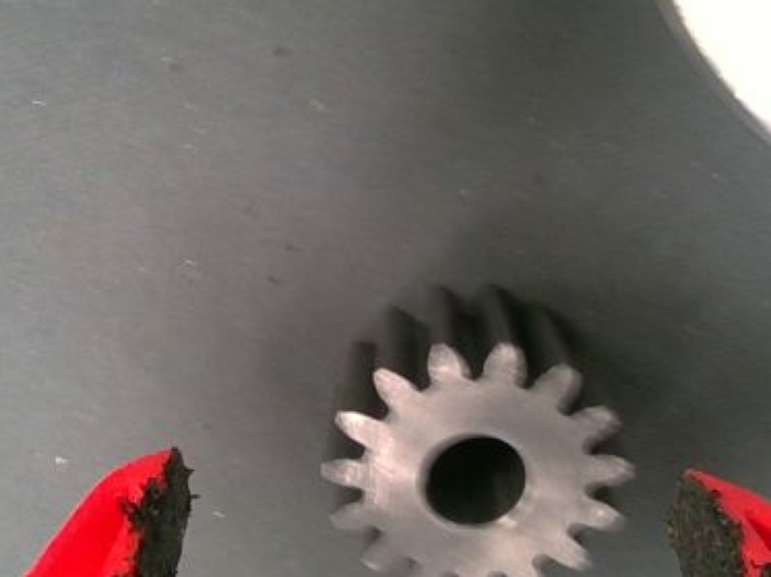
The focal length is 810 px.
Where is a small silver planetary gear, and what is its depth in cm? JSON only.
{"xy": [478, 474], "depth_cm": 11.7}
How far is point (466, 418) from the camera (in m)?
0.106
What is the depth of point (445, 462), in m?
0.117
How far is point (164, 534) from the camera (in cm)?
9.0
